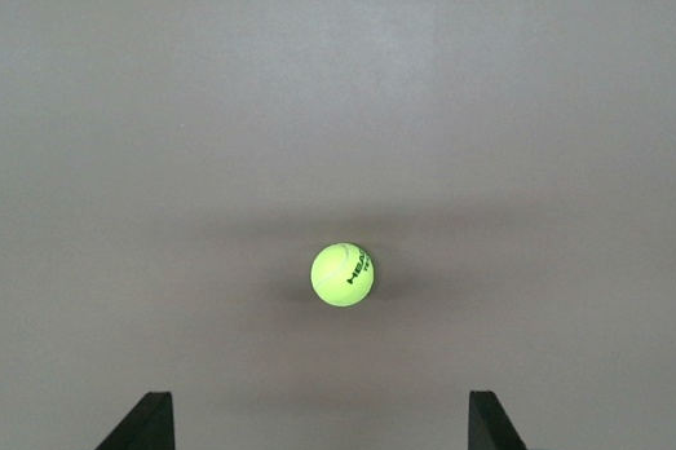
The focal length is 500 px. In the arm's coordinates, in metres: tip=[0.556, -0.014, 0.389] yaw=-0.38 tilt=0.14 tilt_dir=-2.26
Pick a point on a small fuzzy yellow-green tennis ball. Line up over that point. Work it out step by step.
Small fuzzy yellow-green tennis ball: at (343, 265)
Where the gripper would land: (359, 189)
Offset right in the image ≈ -0.014 m
Offset up in the image ≈ -0.059 m
Image right, in the arm's axes = (cos(yaw), sin(yaw)) = (cos(-0.38), sin(-0.38)) = (0.929, -0.371)
Image up, in the arm's axes = (-sin(yaw), cos(yaw)) = (0.371, 0.929)
Move = offset right × image right + offset up × image up = -0.014 × (0.929, -0.371) + (-0.059) × (0.371, 0.929) = (-0.035, -0.050) m
New position = tip + move = (0.556, -0.014) + (-0.035, -0.050) = (0.521, -0.064) m
Length of the move = √((-0.035)² + (-0.050)²) = 0.061 m
Lined up to begin with (within 0.02 m)? 0.061 ≥ 0.02, so no
